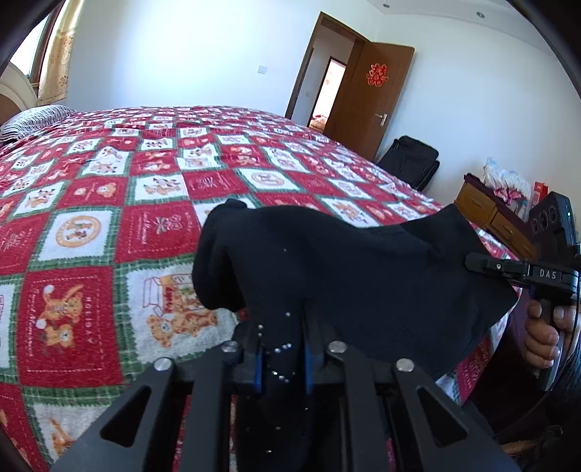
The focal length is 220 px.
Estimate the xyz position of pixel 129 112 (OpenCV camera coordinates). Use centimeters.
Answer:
(-73.2, -64.5, 71.6)

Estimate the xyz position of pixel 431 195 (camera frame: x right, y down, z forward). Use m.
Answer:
(1.499, -0.528, 1.856)

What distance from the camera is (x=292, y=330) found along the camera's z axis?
0.311ft

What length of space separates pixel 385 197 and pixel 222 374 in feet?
1.702

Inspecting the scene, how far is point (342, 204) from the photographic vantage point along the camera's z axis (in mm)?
347

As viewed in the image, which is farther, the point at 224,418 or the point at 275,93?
the point at 275,93

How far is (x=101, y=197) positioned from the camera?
0.636 feet

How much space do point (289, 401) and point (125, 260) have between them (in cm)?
15.8

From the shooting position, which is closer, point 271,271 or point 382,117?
point 271,271

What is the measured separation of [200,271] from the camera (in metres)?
0.128

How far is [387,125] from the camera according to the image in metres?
2.048

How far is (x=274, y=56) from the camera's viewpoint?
5.656ft

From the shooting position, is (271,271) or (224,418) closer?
(224,418)

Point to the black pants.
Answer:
(363, 276)

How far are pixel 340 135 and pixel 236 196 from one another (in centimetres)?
289.5

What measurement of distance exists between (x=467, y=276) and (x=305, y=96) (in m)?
4.595

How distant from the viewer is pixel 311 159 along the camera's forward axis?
554 mm

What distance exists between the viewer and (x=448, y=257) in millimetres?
182
